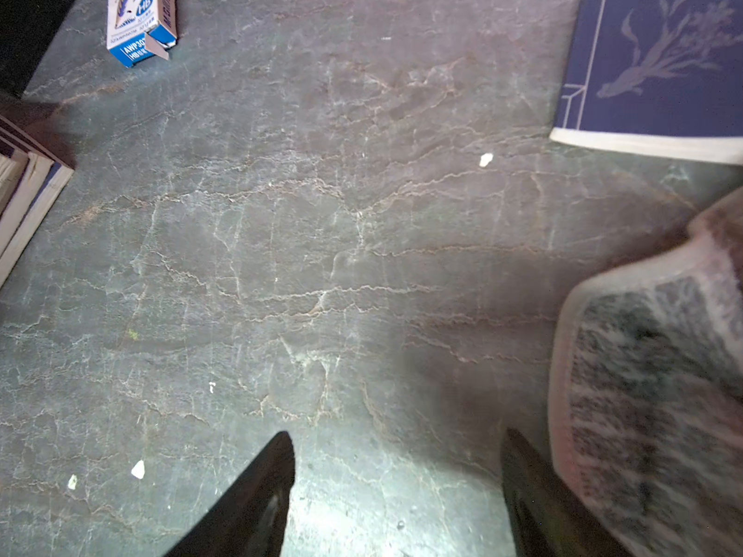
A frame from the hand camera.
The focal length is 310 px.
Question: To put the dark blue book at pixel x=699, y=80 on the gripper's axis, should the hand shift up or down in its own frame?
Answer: up

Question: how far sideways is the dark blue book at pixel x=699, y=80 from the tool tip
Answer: right by 12.2 cm

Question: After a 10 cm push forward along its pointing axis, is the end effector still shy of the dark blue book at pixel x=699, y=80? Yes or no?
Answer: no

